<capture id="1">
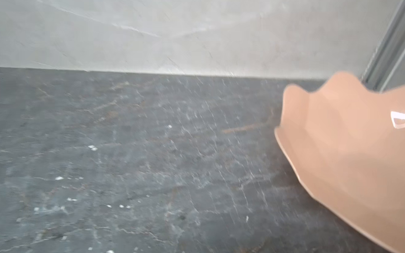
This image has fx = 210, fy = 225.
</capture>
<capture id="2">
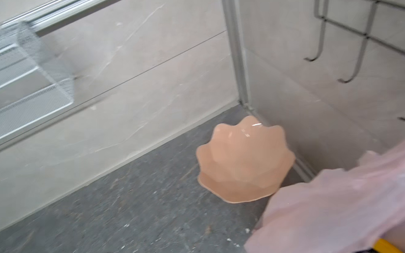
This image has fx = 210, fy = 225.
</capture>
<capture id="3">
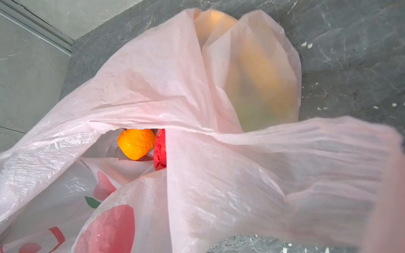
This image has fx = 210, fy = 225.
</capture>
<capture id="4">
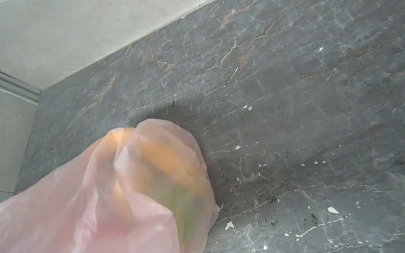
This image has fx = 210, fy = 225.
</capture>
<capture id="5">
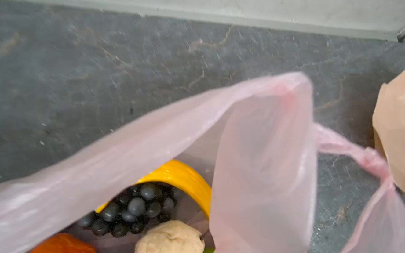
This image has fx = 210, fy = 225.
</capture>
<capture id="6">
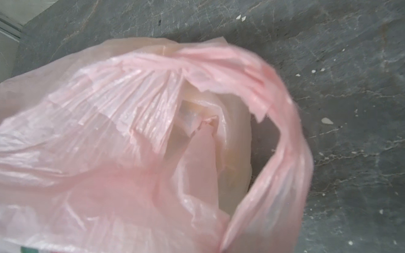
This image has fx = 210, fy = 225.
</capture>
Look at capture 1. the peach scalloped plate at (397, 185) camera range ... 0.22 m
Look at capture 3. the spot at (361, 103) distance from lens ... 0.19 m
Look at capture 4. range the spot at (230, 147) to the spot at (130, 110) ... 0.23 m
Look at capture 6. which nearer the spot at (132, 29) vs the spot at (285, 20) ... the spot at (285, 20)
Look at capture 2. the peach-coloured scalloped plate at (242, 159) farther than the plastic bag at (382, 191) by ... 0.46 m
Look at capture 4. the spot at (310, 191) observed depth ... 0.20 m
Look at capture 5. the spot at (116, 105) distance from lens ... 0.32 m
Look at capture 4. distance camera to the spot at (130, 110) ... 0.41 m
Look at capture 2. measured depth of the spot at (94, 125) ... 0.64 m
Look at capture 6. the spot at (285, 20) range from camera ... 0.22 m
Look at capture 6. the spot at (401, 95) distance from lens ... 0.15 m
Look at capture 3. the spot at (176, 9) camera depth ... 0.41 m
